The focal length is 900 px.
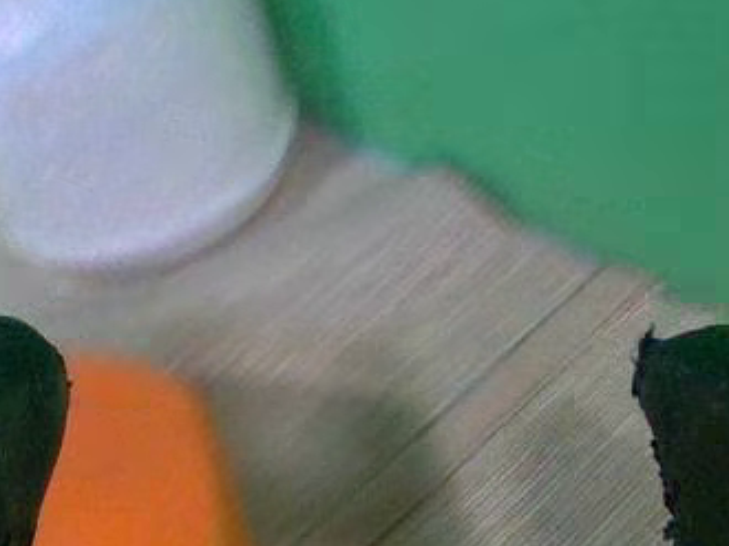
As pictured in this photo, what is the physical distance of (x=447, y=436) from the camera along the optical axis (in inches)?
8.36

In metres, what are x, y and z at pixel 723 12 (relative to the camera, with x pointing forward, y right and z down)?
(0.160, 0.061, -0.045)

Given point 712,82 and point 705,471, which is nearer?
point 705,471

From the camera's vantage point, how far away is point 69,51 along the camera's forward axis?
22.2cm

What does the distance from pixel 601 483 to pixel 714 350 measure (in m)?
0.12

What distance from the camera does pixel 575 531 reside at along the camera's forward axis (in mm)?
189

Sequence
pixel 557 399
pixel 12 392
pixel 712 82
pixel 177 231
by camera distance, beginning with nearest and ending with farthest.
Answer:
1. pixel 12 392
2. pixel 712 82
3. pixel 557 399
4. pixel 177 231

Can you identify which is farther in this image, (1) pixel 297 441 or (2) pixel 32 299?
(2) pixel 32 299

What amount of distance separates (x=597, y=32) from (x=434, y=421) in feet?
0.31

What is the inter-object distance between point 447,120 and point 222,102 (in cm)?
6.4

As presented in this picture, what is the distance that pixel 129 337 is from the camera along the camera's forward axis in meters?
0.26

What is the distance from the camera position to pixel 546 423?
20.9 cm

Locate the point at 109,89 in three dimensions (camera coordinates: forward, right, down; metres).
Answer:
(0.232, -0.067, -0.048)

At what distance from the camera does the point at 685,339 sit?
0.09 metres

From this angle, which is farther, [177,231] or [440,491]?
[177,231]

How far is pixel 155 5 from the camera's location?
0.23 metres

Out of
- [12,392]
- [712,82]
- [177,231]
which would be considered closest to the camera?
[12,392]

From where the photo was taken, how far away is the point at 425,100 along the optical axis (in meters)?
0.24

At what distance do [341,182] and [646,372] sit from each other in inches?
7.60

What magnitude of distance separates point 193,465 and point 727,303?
122mm

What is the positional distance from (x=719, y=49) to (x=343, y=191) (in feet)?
0.45

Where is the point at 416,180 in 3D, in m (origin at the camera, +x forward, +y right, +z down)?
(0.269, 0.015, -0.027)

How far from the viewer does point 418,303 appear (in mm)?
243
